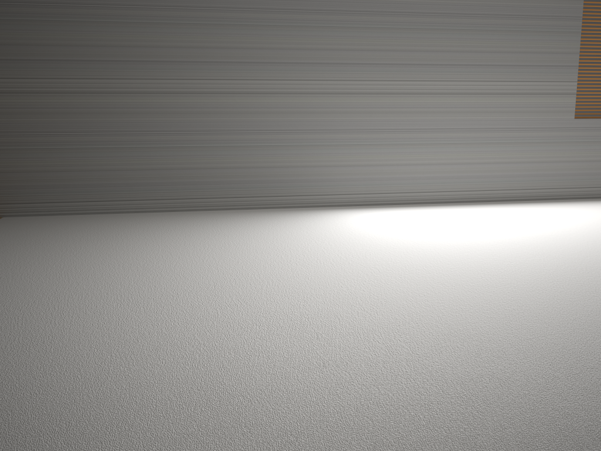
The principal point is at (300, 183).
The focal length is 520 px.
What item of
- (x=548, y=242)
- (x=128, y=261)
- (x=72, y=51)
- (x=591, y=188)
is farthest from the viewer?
(x=591, y=188)

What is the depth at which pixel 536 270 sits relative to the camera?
97.9 inches

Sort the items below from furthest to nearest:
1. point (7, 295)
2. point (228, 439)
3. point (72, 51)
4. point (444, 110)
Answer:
point (444, 110) → point (72, 51) → point (7, 295) → point (228, 439)

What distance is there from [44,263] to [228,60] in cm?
188

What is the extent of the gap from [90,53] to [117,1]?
399 mm

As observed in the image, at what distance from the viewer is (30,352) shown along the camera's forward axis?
1672 millimetres

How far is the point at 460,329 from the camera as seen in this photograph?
184 centimetres

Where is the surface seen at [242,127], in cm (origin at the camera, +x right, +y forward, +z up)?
(-43, 382, 42)

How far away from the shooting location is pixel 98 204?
3.75 meters

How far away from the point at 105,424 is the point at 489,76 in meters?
3.68

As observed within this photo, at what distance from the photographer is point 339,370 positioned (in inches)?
61.2

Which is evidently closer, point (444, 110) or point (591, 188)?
point (444, 110)

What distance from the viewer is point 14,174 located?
143 inches

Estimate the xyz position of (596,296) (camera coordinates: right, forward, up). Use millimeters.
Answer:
(1226, 2153, -466)

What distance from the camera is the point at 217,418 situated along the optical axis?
132cm

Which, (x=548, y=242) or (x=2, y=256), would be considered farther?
(x=548, y=242)

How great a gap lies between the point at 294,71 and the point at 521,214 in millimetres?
1942

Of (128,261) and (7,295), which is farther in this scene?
(128,261)

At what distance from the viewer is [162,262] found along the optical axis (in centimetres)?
262

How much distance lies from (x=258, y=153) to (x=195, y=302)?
1.92m

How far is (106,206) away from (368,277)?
222 cm

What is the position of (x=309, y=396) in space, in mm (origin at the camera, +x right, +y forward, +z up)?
(23, 1418, -581)

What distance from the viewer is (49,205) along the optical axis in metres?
3.70
